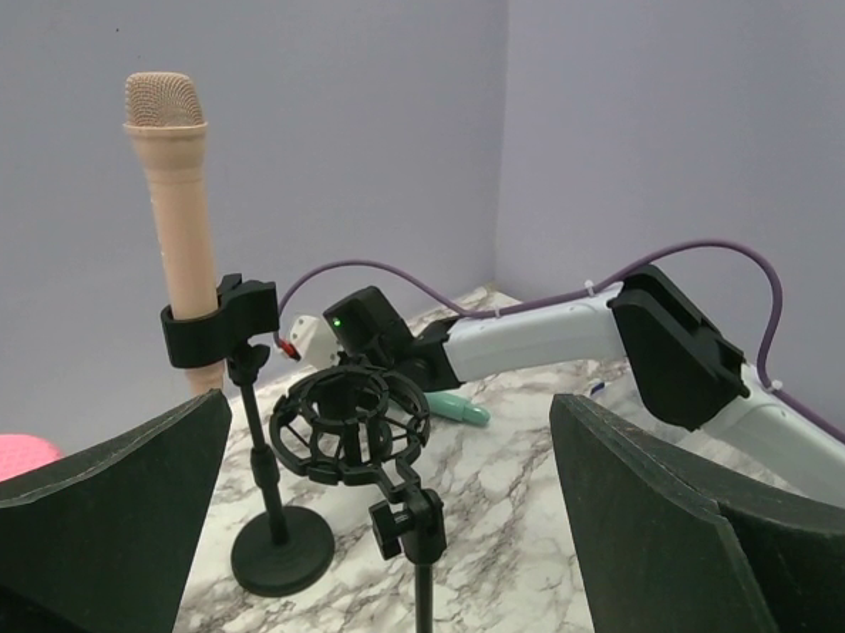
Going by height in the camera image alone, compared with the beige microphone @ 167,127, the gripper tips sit lower.
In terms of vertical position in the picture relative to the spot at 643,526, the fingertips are further up.
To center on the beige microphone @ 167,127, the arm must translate left.
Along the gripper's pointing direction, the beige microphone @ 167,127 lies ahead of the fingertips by 238 millimetres.
